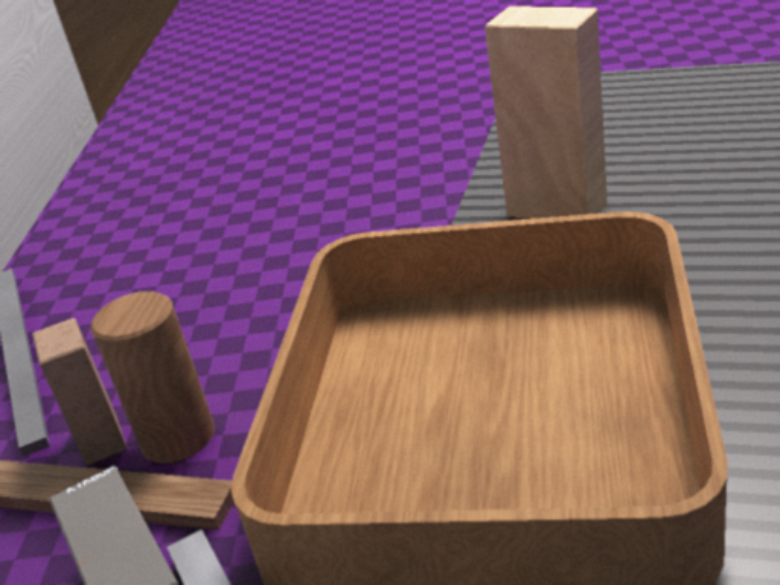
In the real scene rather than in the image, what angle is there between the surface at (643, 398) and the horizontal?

~0 deg.

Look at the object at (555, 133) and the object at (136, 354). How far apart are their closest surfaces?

~207 millimetres.

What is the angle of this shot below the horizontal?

~33 deg.

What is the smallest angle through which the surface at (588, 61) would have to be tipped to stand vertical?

~0 deg.

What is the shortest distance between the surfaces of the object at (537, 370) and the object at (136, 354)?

~39 millimetres.

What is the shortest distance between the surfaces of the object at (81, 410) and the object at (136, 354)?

~6 millimetres.

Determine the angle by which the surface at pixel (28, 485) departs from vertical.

~90 deg.

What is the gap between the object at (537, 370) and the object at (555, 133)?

~57 millimetres.

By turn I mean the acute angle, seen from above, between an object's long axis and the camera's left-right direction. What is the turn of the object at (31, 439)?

~66 deg.

